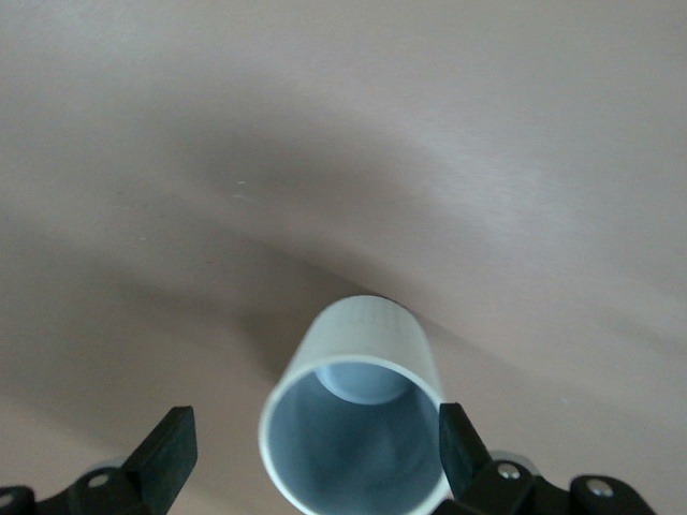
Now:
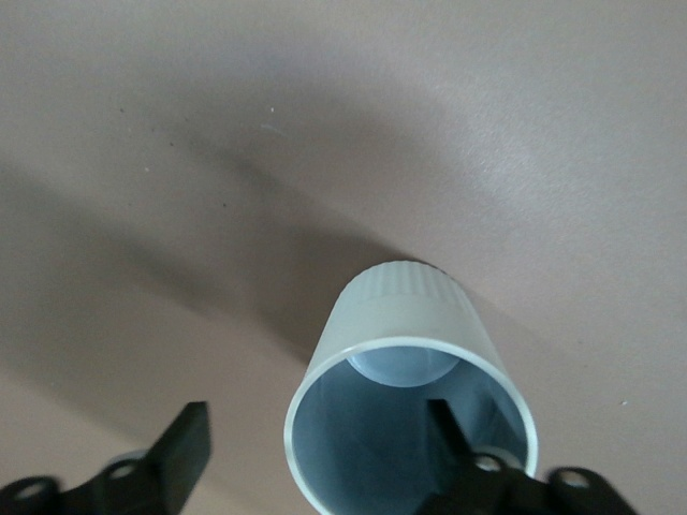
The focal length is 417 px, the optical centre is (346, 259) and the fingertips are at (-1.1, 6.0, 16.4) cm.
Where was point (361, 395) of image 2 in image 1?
[328, 408]
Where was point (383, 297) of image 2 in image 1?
[349, 323]
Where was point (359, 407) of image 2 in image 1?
[326, 418]
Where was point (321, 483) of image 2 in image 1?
[296, 482]
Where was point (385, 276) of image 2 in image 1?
[349, 307]
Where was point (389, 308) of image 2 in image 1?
[352, 331]
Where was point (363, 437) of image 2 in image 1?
[331, 445]
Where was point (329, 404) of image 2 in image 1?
[301, 413]
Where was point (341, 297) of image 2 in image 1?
[315, 321]
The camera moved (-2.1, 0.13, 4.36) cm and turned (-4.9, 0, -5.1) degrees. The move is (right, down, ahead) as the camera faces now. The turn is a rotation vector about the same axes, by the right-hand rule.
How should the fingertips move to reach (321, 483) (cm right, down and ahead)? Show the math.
In image 1: (296, 482)
Lens distortion: small
With the camera's turn undone = (296, 482) rotated by (4.9, 0, 5.1) degrees = (281, 433)
Parallax in y = 433 − 483 = -50 px
Pixels from centre = 433 − 259 = 174 px
Depth = (focal length × move down − pixels from centre × move ahead) / parallax = (417 × 0.13 − 174 × 4.36) / (-50) = (54.21 − 758.64) / (-50) = -704.43 / (-50) = 14.1 cm
Right of the camera = (x − centre x) × depth / focal length = (321 − 346) × 14.1 / 417 = -0.8 cm
Down from the camera = (y − centre y) × depth / focal length = (483 − 259) × 14.1 / 417 = 7.6 cm
Offset = (right, down, depth) − fingertips = (-0.8, 7.6, 14.1) − (-1.1, 6.0, 16.4) = (0.3, 1.6, -2.3) cm
Is that point where the fingertips would close? maybe
